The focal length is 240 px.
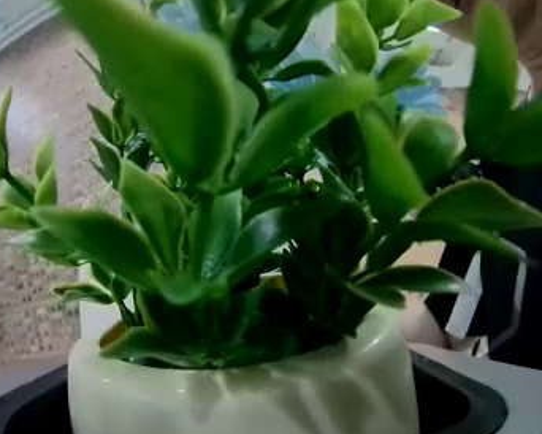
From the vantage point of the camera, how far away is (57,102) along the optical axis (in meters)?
1.51

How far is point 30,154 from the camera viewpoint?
1.42 m

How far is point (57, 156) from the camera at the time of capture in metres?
1.45

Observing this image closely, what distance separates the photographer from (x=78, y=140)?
148.9 centimetres

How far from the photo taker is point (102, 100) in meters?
1.55

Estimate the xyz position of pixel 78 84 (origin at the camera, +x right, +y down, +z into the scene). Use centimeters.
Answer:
(-160.6, -118.1, 155.1)

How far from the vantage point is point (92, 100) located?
154.6 centimetres

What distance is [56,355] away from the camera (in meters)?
1.23

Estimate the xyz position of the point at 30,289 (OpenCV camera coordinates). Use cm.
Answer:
(-184.9, 53.5, 127.9)

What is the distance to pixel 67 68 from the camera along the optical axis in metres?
1.56

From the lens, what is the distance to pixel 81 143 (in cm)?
149.0
